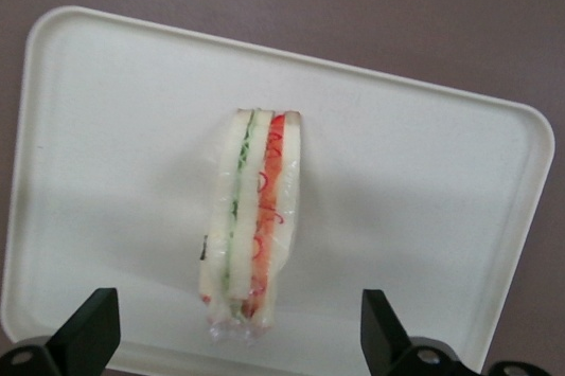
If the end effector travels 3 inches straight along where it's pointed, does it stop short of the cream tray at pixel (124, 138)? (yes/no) Yes
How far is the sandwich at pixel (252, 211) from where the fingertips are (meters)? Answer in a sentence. The separation between the fingertips and the sandwich at pixel (252, 211) measures 0.072 meters.
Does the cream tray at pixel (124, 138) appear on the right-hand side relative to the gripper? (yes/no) No
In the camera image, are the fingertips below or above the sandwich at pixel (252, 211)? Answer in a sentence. In the camera image, the fingertips are below the sandwich at pixel (252, 211).
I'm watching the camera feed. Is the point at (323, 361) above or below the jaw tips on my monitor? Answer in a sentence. The point at (323, 361) appears below the jaw tips in the image.
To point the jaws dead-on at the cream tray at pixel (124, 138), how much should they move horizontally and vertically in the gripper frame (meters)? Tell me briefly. You'd move 0.098 meters left and 0.047 meters up.
